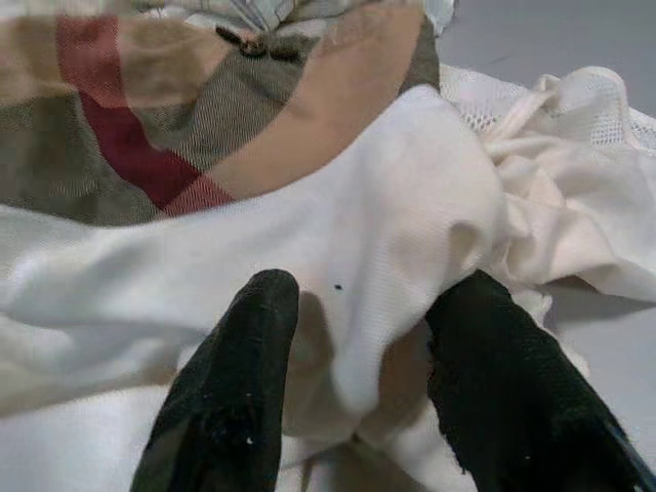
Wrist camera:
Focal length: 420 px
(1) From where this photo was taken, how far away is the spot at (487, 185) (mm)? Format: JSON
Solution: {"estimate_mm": 85}
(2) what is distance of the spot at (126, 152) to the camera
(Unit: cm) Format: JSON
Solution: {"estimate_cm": 12.9}
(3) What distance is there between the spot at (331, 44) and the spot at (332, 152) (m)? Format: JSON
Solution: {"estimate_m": 0.060}
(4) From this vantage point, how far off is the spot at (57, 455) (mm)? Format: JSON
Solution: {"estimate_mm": 92}
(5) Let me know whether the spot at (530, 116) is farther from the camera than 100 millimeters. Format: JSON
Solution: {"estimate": true}
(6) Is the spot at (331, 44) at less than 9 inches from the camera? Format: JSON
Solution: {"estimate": true}
